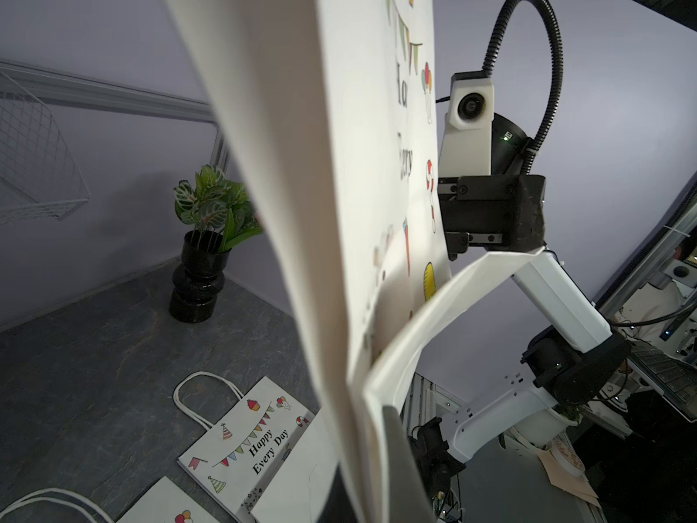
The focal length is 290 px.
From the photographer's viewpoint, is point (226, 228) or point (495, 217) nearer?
point (495, 217)

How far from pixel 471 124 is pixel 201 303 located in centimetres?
64.3

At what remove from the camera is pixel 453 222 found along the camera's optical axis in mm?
251

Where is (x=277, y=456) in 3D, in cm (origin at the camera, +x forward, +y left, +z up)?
(52.4, 12.2, -31.8)

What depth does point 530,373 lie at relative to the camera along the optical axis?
1.448 ft

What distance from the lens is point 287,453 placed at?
536mm

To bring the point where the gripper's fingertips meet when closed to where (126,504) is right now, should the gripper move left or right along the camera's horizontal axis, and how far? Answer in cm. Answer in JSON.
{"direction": "left", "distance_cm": 29.8}

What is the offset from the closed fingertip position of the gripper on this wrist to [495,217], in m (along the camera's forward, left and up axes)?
(0.145, -0.119, 0.084)

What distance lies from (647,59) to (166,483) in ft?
3.51

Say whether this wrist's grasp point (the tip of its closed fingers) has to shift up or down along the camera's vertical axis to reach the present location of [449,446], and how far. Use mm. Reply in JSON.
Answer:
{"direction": "down", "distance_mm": 241}

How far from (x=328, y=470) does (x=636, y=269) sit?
75.1cm

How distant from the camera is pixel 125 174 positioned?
0.61 m

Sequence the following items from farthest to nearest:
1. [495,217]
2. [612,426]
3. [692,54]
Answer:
[612,426] > [692,54] > [495,217]

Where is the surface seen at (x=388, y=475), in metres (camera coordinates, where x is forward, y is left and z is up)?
(0.067, -0.009, -0.046)

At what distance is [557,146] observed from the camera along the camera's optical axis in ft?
1.98

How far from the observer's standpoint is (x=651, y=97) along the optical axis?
1.766 ft

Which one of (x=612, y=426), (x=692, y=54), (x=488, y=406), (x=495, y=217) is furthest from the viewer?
(x=612, y=426)

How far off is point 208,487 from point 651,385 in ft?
2.72

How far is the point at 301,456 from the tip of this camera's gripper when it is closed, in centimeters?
51.6

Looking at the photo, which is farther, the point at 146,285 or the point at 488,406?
the point at 146,285

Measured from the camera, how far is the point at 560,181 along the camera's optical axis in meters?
0.62

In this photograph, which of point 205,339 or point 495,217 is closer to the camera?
point 495,217

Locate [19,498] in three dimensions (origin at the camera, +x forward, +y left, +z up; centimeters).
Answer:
(38.0, 39.2, -26.5)

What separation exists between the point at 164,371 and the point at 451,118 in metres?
0.62

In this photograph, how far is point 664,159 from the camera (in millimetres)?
559

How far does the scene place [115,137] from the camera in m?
0.56

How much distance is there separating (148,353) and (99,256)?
22.5cm
